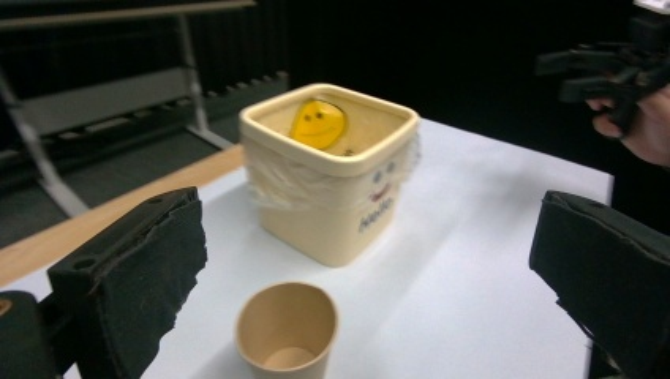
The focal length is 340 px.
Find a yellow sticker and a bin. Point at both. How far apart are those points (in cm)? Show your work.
Yellow sticker: at (319, 122), depth: about 46.6 cm
Bin: at (324, 191), depth: about 33.3 cm
Gap in the image plane: about 9.4 cm
Depth gap = 46.6 - 33.3 = 13.3 cm
Straight-line distance = sqrt(gap in the image plane^2 + depth gap^2) = sqrt(9.4^2 + 13.3^2) = 16.3 cm
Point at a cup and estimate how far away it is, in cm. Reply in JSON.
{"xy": [286, 321], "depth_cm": 29.1}
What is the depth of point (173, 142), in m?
2.016
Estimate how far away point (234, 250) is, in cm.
41.2
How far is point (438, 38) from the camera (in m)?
0.928
